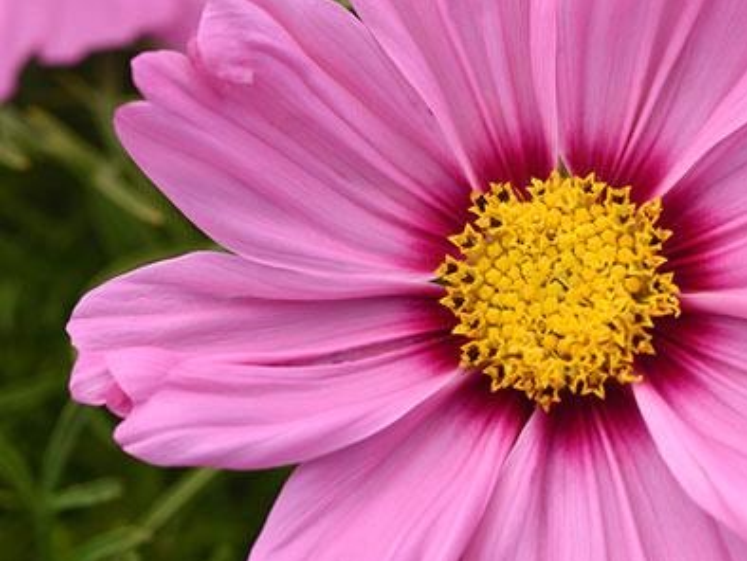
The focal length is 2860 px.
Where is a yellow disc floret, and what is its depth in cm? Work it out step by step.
Pixel: (558, 285)
Opposite edges: (463, 345), (658, 224)
Size in the image = √((658 − 463)² + (345 − 224)²) = 229 px
Physical size ≈ 1.8 cm
Depth = focal length × physical size ÷ size in the image = 2860 × 1.8 ÷ 229 = 22.5 cm
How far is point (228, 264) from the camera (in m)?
0.220
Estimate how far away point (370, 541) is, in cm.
21.7
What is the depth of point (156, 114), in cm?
21.5
